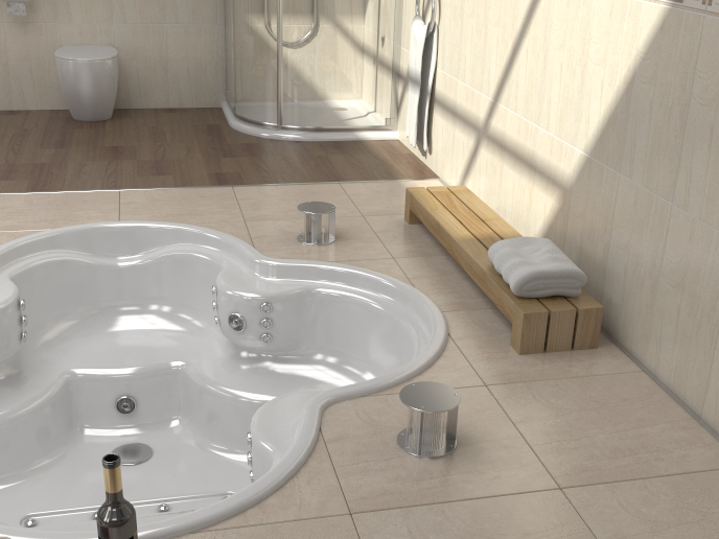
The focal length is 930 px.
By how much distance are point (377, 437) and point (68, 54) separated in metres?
3.64

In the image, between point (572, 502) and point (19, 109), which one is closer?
point (572, 502)

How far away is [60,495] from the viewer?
311 cm

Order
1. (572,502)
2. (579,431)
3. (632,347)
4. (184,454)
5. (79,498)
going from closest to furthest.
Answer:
(572,502), (579,431), (632,347), (79,498), (184,454)

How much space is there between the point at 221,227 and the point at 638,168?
1731 millimetres

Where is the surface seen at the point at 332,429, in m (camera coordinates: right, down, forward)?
(-0.07, 0.41, 2.34)

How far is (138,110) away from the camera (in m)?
5.69

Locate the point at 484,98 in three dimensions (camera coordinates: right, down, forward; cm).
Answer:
(52, -71, 389)

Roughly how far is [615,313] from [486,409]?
67cm

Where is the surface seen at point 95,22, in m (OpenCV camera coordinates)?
(-1.54, -1.44, 5.49)

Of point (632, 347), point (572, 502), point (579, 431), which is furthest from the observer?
point (632, 347)

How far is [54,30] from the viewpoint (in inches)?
215

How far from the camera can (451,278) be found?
332 centimetres

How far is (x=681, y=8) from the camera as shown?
8.04 feet

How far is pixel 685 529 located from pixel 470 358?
2.89ft

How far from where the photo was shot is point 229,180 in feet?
14.3

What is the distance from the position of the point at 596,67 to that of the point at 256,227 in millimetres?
1509

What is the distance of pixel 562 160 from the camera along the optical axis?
3190 millimetres

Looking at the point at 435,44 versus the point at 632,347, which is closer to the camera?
the point at 632,347

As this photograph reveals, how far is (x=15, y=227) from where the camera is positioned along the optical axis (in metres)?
3.67

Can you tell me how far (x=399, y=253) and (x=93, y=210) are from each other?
1324mm

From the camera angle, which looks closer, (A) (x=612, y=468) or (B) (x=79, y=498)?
(A) (x=612, y=468)

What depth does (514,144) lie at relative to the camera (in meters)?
3.60
